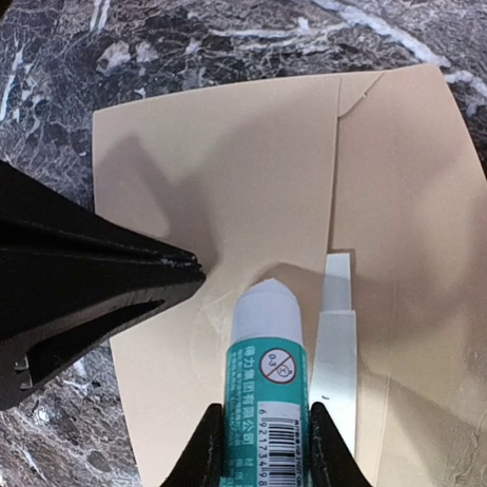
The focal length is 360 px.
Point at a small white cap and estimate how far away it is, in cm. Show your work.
Location: (268, 308)
Edges: (234, 311), (300, 312)
Size in the image = √((300 − 234)² + (312 − 311)²) = 66 px
Real size ≈ 1.9 cm
Distance from the camera = focal length × real size / size in the image = 360 × 1.9 / 66 = 10.4 cm
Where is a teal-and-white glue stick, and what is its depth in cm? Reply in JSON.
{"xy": [266, 375], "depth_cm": 8.4}
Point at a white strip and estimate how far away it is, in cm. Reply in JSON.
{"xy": [335, 365], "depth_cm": 11.5}
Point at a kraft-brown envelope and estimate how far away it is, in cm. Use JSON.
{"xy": [226, 173], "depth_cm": 11.7}
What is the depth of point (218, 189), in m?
0.118
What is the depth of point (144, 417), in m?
0.140
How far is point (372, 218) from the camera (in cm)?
10.7
